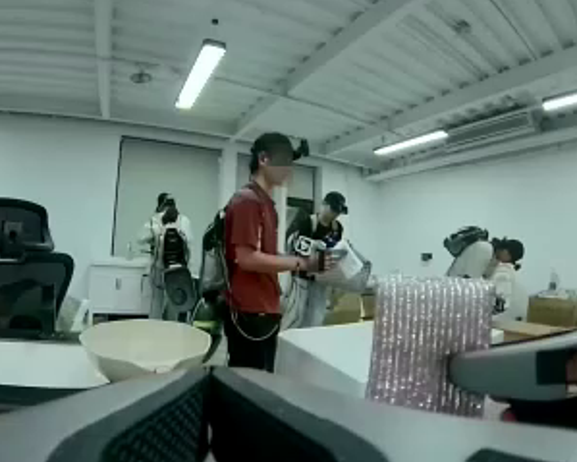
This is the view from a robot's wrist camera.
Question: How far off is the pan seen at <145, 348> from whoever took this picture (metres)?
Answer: 0.66

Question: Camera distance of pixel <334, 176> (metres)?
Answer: 5.07

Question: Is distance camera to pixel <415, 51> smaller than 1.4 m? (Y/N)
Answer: N

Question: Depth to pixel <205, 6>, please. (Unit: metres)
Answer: 1.78

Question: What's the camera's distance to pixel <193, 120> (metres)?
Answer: 3.68

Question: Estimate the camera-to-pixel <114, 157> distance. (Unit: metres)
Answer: 3.25

